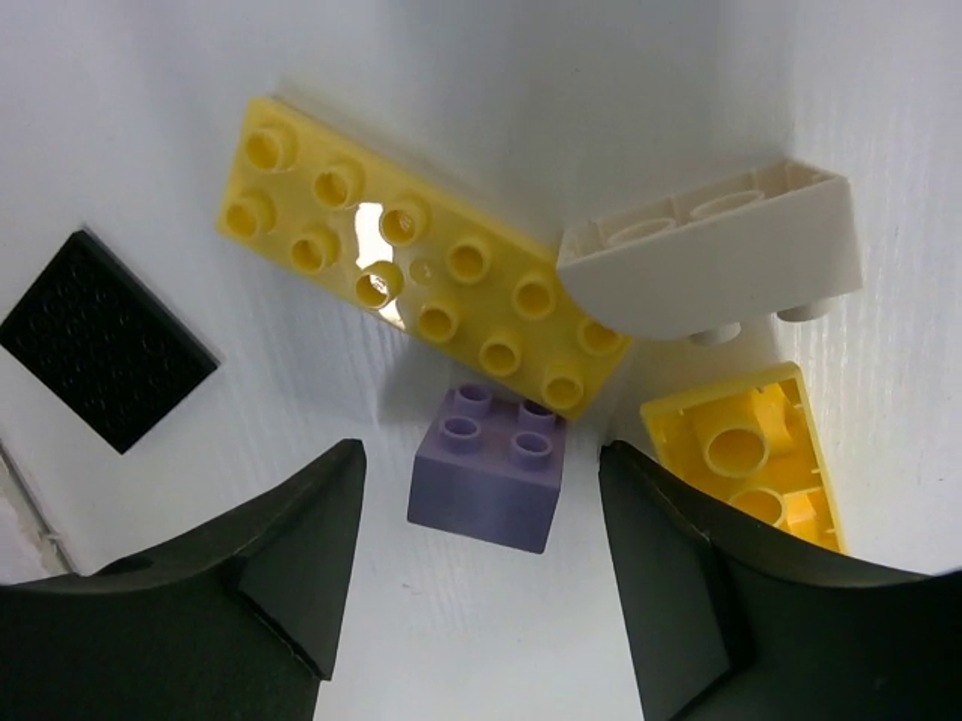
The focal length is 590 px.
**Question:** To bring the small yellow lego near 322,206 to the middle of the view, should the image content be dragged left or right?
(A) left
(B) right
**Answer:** B

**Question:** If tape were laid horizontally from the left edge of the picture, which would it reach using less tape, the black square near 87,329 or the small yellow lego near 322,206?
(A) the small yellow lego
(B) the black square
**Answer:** B

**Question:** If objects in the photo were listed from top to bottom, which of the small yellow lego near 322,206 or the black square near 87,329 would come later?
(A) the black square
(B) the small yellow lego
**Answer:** A

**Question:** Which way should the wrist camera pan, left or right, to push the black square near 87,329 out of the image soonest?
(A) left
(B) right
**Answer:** B

